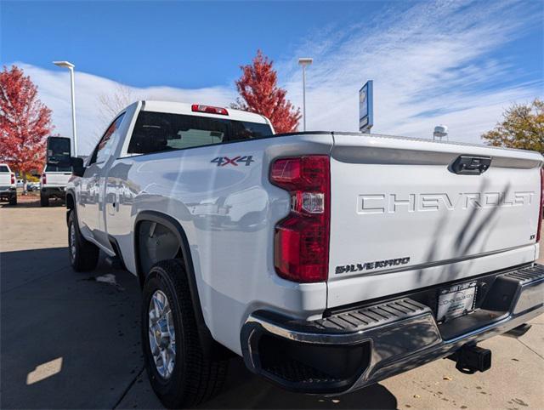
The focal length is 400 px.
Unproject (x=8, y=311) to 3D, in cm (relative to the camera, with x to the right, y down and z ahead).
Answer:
(-280, 114, 423)

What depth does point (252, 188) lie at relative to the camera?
1840mm

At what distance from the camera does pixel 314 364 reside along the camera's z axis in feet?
5.55

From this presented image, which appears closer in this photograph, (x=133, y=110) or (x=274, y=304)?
(x=274, y=304)

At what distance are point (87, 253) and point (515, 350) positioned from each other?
17.3 feet

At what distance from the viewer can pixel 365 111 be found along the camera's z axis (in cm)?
789

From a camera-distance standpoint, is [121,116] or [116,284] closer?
[121,116]

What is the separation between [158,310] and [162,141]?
6.53ft

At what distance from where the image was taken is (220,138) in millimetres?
4387

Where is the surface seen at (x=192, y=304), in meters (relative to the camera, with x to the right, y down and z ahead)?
(-0.46, 0.58, 2.32)

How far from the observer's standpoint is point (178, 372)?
231cm

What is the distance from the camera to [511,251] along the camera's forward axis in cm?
258

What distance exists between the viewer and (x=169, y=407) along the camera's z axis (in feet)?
7.95

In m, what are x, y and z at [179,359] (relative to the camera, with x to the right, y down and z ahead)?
(-0.53, 0.89, 2.29)

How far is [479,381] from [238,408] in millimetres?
1744

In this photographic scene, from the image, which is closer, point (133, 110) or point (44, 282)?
point (133, 110)

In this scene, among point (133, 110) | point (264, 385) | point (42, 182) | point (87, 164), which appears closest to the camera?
point (264, 385)

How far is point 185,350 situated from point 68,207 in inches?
187

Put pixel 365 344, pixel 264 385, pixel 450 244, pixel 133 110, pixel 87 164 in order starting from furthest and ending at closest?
pixel 87 164
pixel 133 110
pixel 264 385
pixel 450 244
pixel 365 344

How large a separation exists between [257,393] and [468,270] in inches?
61.9

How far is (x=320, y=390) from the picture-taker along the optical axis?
5.32ft

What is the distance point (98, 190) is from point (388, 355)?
359 cm

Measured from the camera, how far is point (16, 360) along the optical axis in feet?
10.3
